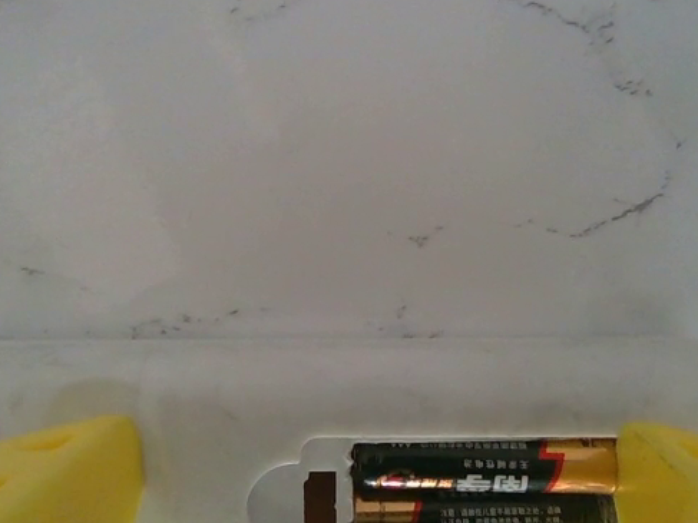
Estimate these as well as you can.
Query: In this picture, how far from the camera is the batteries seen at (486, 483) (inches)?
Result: 3.6 inches
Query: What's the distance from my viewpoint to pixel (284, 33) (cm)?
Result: 10.1 centimetres
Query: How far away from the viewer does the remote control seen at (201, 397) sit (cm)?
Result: 9.0 centimetres
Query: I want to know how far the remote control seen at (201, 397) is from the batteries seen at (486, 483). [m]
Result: 0.049 metres
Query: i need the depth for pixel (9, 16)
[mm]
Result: 100 millimetres
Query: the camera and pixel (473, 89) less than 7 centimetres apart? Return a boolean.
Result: False
